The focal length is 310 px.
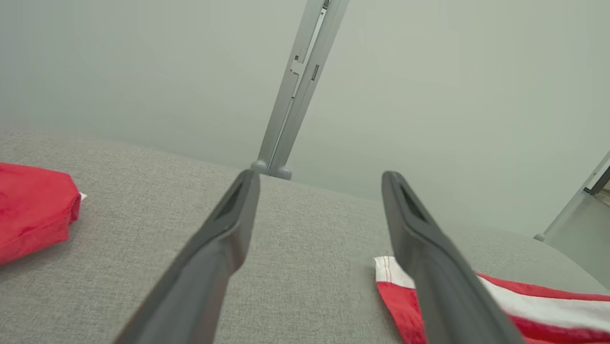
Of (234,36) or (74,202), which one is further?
(234,36)

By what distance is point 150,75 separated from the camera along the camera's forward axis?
24.57 inches

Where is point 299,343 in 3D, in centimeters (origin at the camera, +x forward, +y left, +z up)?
(22.7, 0.4, -12.6)

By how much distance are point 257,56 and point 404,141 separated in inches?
16.35

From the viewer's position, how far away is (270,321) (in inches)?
9.22

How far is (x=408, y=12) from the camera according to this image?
0.63 meters

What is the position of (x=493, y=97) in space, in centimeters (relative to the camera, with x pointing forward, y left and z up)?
(75.5, -47.5, 18.8)

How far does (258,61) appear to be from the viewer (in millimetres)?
640

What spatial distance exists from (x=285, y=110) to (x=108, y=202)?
18.57 inches

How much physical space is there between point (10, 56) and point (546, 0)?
1132mm

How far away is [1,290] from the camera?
188mm

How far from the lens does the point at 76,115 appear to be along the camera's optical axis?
2.098ft

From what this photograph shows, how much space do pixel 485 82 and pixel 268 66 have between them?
52.6 cm

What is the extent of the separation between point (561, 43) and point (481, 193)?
0.43 metres

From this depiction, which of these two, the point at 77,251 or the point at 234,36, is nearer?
the point at 77,251

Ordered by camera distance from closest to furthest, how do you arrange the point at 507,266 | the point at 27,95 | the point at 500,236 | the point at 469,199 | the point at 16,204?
the point at 16,204, the point at 507,266, the point at 500,236, the point at 27,95, the point at 469,199

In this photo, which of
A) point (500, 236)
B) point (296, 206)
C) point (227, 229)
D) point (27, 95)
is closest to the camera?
point (227, 229)

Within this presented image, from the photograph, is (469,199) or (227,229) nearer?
(227,229)

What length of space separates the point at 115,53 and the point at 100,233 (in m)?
0.49

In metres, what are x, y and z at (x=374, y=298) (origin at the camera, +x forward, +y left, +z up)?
(0.291, -0.066, -0.119)

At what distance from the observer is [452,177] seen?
0.86 meters

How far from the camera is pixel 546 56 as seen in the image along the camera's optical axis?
0.72 metres

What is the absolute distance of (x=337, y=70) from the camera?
670 mm
